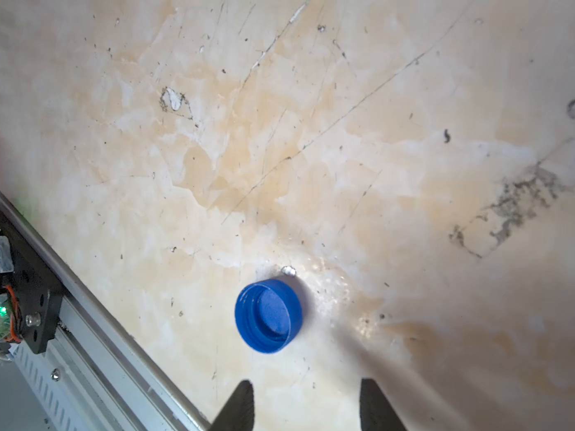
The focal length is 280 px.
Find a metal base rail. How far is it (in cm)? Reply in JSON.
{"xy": [81, 326], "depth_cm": 23.1}
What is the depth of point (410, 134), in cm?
11.2
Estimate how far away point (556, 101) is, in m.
0.09
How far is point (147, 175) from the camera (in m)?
0.19
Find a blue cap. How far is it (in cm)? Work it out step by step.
Pixel: (268, 315)
Endpoints: (236, 325), (302, 307)
Size in the image = √((302 − 236)² + (325 − 307)²) = 68 px
Real size ≈ 3.5 cm
Depth = focal length × real size / size in the image = 280 × 3.5 / 68 = 14.4 cm
